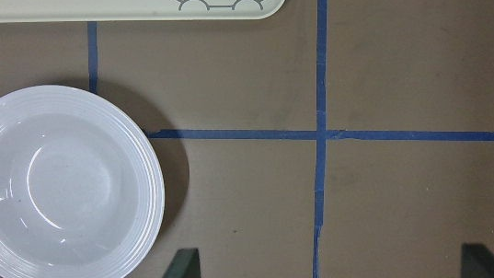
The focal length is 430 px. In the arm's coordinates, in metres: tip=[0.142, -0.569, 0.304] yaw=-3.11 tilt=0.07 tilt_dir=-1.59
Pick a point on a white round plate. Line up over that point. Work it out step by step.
White round plate: at (83, 183)
Spot straight below the gripper: (307, 143)
Error right in the picture ≈ -0.244 m
Error up in the picture ≈ -0.038 m
Picture right, in the arm's axes = (cos(yaw), sin(yaw)) = (cos(-3.11), sin(-3.11)) = (-1.000, -0.032)
Picture up, in the arm's axes = (-sin(yaw), cos(yaw)) = (0.032, -1.000)
Move = error right × picture right + error up × picture up = -0.244 × (-1.000, -0.032) + (-0.038) × (0.032, -1.000) = (0.243, 0.046) m
New position = tip + move = (0.142, -0.569) + (0.243, 0.046) = (0.385, -0.523) m
Length of the move = √(0.243² + 0.046²) = 0.247 m
Lined up before moving (within 0.02 m)? 0.247 ≥ 0.02, so no
